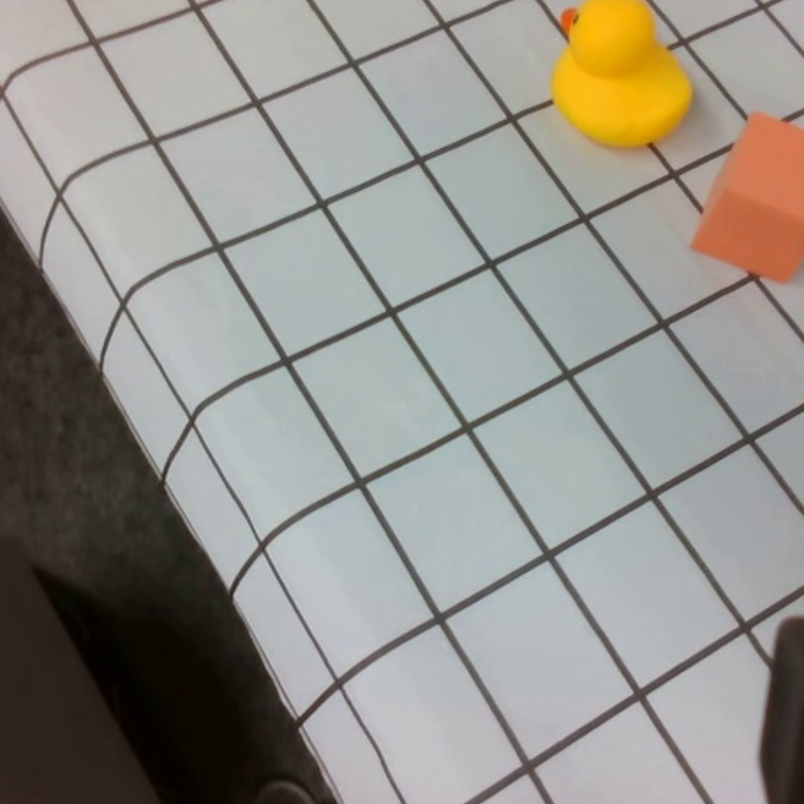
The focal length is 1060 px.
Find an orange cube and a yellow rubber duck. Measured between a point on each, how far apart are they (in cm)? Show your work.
Orange cube: pixel (773, 200), depth ≈ 35.1 cm
Yellow rubber duck: pixel (621, 87), depth ≈ 38.1 cm
Difference in the image plane ≈ 6.3 cm
Depth difference = 38.1 - 35.1 = 3.0 cm
Distance = √(difference in the image plane² + depth difference²) = √(6.3² + 3.0²) = 7.0 cm
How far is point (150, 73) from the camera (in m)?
0.39
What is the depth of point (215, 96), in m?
0.39
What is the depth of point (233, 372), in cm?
35.4
